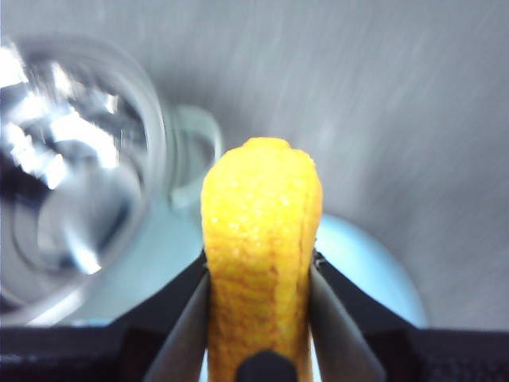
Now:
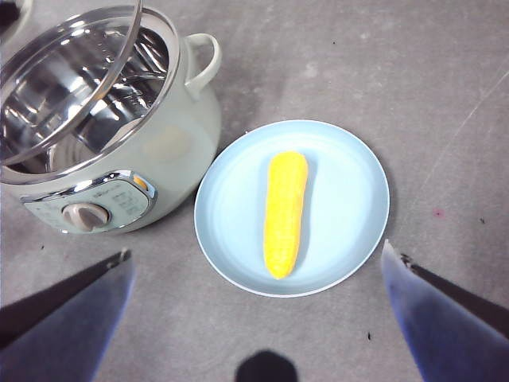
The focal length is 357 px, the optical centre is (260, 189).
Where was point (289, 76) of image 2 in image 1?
[301, 129]
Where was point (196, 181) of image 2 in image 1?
hidden
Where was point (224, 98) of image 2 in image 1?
hidden
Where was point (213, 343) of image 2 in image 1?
out of view
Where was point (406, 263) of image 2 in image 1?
on the gripper
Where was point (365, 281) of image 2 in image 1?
out of view
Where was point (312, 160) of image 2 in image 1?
hidden
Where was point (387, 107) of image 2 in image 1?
[422, 200]
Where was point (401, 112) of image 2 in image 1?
[438, 211]
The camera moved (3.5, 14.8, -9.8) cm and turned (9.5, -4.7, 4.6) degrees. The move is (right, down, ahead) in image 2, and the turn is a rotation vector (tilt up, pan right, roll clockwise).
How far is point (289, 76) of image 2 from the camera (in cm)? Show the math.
Same point in image 1: (301, 129)
Lens distortion: small
Corrected for the turn = (301, 129) rotated by (-9.5, 4.7, -4.6) degrees = (328, 184)
Shift in y = 184 - 76 = 108 px
Pixels from centre = 184 - 189 = -5 px
Depth = (focal length * move down - pixels from centre * move ahead) / shift = (357 * 14.8 - (-5) * (-9.8)) / 108 = (5283.6 - 49) / 108 = 5234.6 / 108 = 48.5 cm
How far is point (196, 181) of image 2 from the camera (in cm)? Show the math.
Same point in image 1: hidden, so can't triangulate
Estimated depth ≈ 39.8 cm
